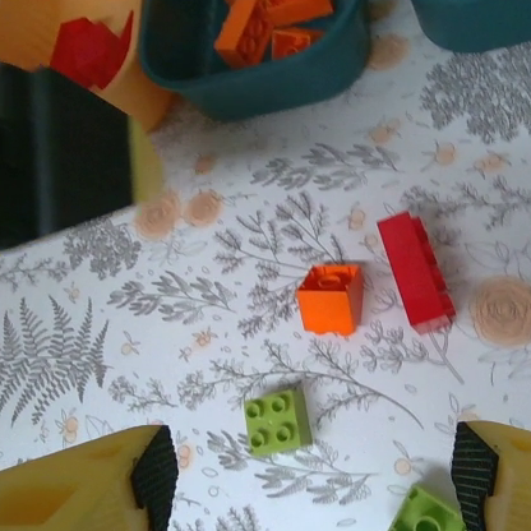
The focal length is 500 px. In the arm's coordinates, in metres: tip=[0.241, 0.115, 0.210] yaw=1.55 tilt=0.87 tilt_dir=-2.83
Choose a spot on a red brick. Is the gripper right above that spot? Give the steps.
Red brick: at (415, 271)
Where the gripper would land: (445, 444)
Error right in the image ≈ -0.002 m
Error up in the image ≈ 0.088 m
Image right, in the arm's axes = (cos(yaw), sin(yaw)) = (cos(1.55), sin(1.55)) = (0.021, 1.000)
Image up, in the arm's axes = (-sin(yaw), cos(yaw)) = (-1.000, 0.021)
Move = error right · image right + error up · image up = -0.002 · (0.021, 1.000) + 0.088 · (-1.000, 0.021) = (-0.088, 0.000) m
New position = tip + move = (0.241, 0.115) + (-0.088, 0.000) = (0.153, 0.115) m
Distance to move = √((-0.088)² + 0.000²) = 0.088 m
Lined up (within 0.02 m)? 0.088 ≥ 0.02, so no
